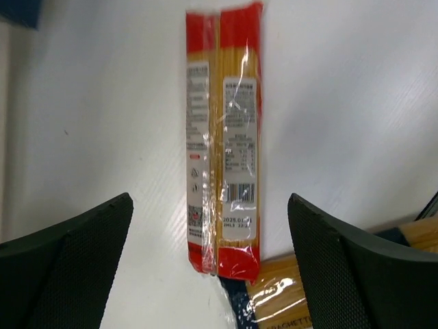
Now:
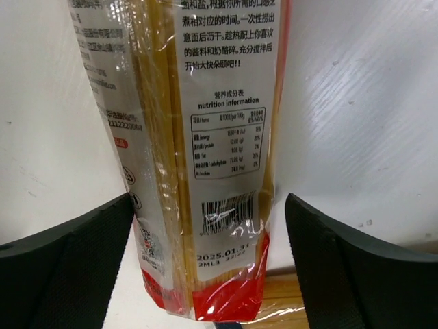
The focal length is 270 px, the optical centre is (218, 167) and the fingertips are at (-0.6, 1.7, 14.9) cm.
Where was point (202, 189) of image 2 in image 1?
[228, 176]
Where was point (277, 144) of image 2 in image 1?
[260, 161]
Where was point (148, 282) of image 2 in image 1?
[191, 250]
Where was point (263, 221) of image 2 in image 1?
[258, 204]
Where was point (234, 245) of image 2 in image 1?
[242, 215]
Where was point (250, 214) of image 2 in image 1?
[252, 196]
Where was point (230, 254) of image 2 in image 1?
[240, 222]
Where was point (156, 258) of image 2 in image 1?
[200, 225]
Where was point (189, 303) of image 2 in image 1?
[216, 257]
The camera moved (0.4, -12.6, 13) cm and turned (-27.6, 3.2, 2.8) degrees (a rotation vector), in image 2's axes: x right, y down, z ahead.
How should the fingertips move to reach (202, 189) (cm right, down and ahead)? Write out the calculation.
Same point in image 1: (228, 176)
Lens distortion: small
With the camera's turn undone = (228, 176) rotated by (27.6, -3.2, -2.8) degrees = (210, 37)
Shift in y = 37 − 189 = -152 px
Pixels from centre = 37 − 167 = -130 px
Depth = (focal length × move down − pixels from centre × move ahead) / shift = (270 × (-12.6) − (-130) × 13) / (-152) = (-3402 − (-1690)) / (-152) = -1712 / (-152) = 11.3 cm
Right of the camera = (x − centre x) × depth / focal length = (202 − 218) × 11.3 / 270 = -0.7 cm
Down from the camera = (y − centre y) × depth / focal length = (189 − 167) × 11.3 / 270 = 0.9 cm
From the fingertips = (right, down, depth) − fingertips = (-0.7, 0.9, 11.3) − (-0.6, 1.7, 14.9) = (-0.1, -0.8, -3.6) cm
Between the fingers? no
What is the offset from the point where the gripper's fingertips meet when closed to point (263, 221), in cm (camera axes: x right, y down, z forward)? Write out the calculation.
Same point in image 1: (258, 204)
Lens distortion: small
With the camera's turn undone = (258, 204) rotated by (27.6, -3.2, -2.8) degrees = (243, 68)
Shift in y = 68 − 221 = -153 px
Pixels from centre = 68 − 167 = -99 px
Depth = (focal length × move down − pixels from centre × move ahead) / shift = (270 × (-12.6) − (-99) × 13) / (-153) = (-3402 − (-1287)) / (-153) = -2115 / (-153) = 13.8 cm
Right of the camera = (x − centre x) × depth / focal length = (263 − 218) × 13.8 / 270 = 2.3 cm
Down from the camera = (y − centre y) × depth / focal length = (221 − 167) × 13.8 / 270 = 2.8 cm
From the fingertips = (right, down, depth) − fingertips = (2.3, 2.8, 13.8) − (-0.6, 1.7, 14.9) = (2.9, 1.1, -1.1) cm
Between the fingers? maybe
